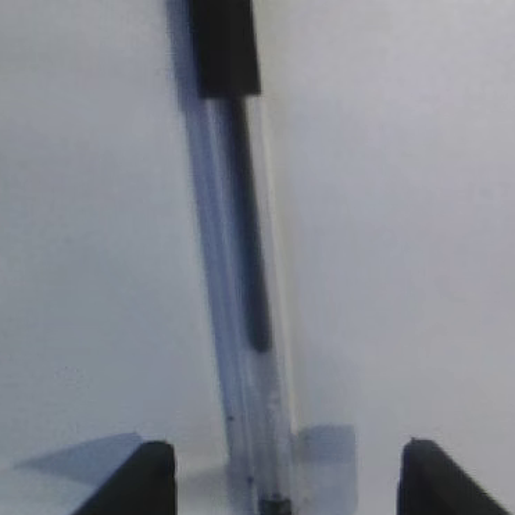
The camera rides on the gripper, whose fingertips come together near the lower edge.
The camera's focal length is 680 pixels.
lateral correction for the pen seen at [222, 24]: left
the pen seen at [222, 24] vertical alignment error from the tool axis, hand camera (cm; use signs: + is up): +8
